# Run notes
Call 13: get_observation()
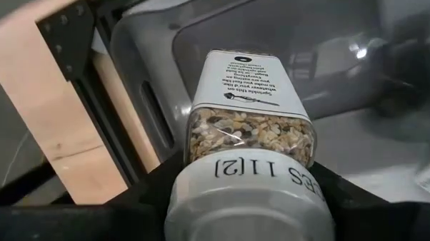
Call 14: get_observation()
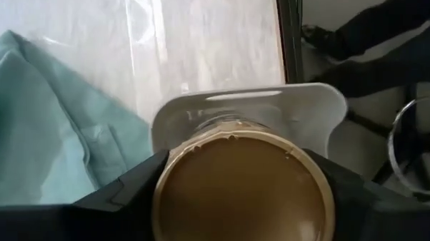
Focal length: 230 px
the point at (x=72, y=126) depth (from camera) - 20.4 cm
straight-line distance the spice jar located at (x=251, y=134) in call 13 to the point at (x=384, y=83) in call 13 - 19.2 cm
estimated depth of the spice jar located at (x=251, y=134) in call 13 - 7.0 cm
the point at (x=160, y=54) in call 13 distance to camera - 22.7 cm
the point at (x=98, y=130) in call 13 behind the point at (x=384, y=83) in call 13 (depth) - 5.6 cm
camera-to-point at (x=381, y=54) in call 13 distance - 19.2 cm
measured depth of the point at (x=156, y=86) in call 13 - 24.0 cm
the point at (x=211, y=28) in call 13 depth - 21.0 cm
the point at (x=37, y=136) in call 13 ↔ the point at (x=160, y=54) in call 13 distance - 21.2 cm
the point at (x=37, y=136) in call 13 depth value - 29.9 cm
